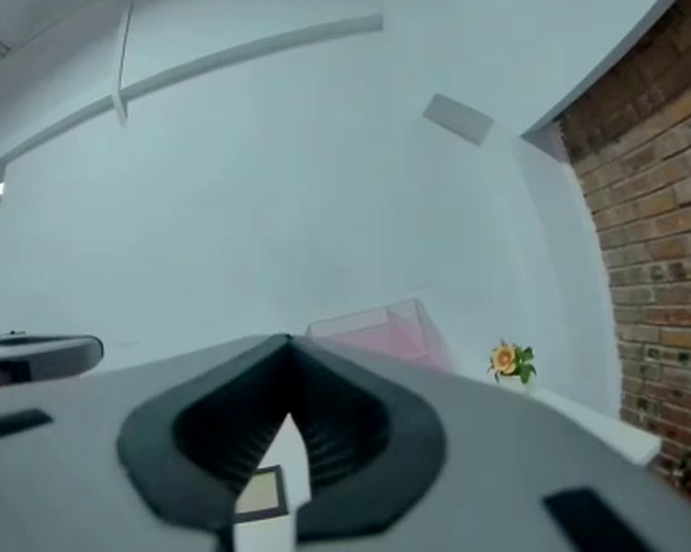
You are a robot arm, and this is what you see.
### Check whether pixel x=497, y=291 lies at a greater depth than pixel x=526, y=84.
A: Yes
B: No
A

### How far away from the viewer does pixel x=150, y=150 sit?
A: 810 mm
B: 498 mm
A

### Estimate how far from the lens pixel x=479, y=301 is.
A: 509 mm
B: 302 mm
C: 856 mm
C

